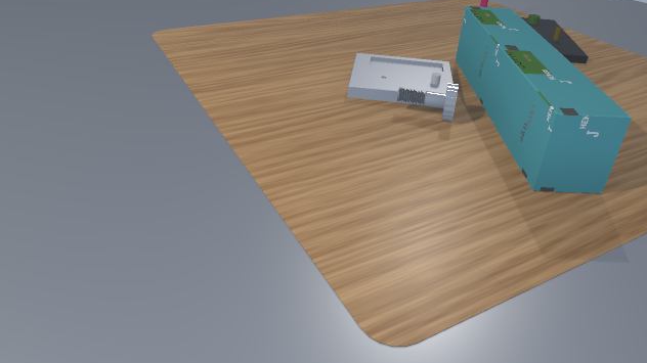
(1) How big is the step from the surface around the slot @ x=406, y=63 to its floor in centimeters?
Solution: 0.3
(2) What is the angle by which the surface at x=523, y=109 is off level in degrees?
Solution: 90
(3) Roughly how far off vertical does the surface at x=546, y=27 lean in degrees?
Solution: 90
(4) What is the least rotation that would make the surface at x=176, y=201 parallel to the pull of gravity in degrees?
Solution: 90
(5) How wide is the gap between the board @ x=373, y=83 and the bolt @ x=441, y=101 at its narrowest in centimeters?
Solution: 0.5
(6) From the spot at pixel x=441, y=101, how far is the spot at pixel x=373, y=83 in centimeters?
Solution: 6.5
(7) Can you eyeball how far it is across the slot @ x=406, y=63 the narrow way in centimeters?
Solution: 2.0
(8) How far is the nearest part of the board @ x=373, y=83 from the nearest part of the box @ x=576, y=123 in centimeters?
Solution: 1.4
